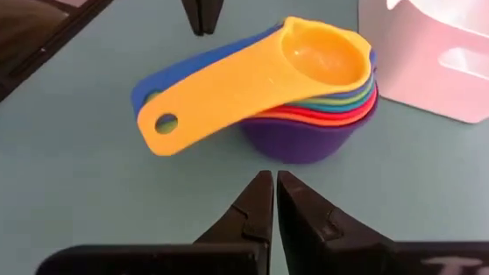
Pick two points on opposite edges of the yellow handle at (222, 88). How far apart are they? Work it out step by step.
Physical size: about 13.1 cm
Opposite edges: (137, 119), (363, 38)
Size in pixels = sqrt((363 - 137)^2 + (119 - 38)^2) = 240 px
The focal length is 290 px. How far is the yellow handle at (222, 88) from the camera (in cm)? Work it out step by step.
Distance = focal length * physical size / size in pixels = 290 * 13.1 / 240 = 15.8 cm
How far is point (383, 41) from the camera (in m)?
0.228
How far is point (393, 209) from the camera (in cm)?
19.5
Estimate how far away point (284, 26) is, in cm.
16.0
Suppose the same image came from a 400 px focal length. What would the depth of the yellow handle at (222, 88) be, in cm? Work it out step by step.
Distance = focal length * physical size / size in pixels = 400 * 13.1 / 240 = 21.8 cm
